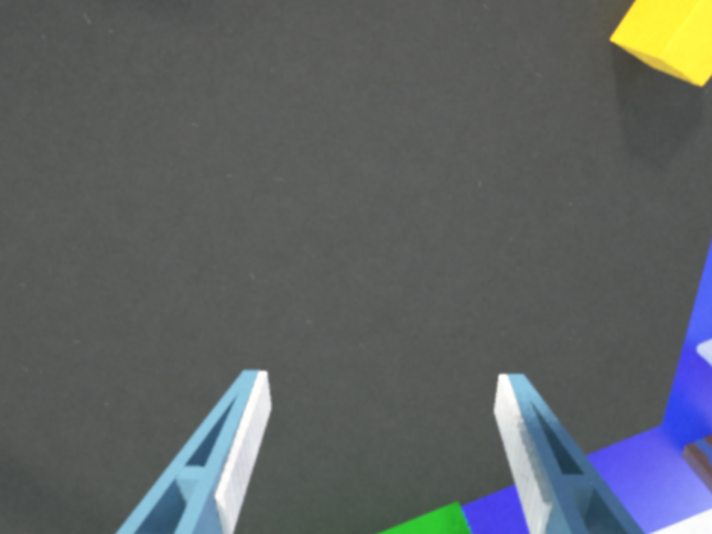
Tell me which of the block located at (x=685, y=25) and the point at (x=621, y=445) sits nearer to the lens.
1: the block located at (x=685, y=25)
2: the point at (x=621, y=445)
1
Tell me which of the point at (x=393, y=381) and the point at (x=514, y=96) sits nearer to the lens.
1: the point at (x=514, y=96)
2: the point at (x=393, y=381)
1
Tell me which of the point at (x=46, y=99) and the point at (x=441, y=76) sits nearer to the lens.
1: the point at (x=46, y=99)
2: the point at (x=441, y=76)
1
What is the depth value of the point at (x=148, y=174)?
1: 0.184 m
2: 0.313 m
2
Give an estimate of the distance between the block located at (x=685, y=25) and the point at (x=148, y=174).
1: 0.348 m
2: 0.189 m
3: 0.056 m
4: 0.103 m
1
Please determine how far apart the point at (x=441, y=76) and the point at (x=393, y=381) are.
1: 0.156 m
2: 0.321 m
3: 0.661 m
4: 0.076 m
2
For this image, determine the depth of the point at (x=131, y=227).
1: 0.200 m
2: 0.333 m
2
